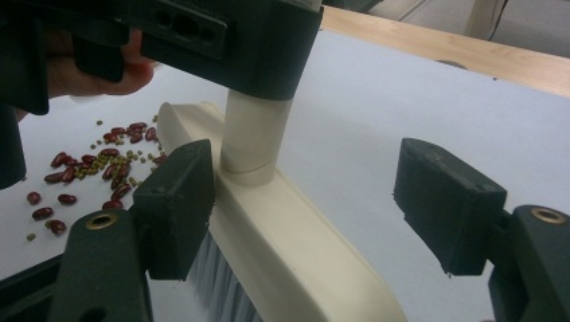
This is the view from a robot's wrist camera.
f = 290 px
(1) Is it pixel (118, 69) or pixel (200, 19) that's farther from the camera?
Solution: pixel (118, 69)
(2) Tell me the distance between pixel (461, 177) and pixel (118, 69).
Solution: 11.9 cm
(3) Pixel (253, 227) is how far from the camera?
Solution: 7.8 cm
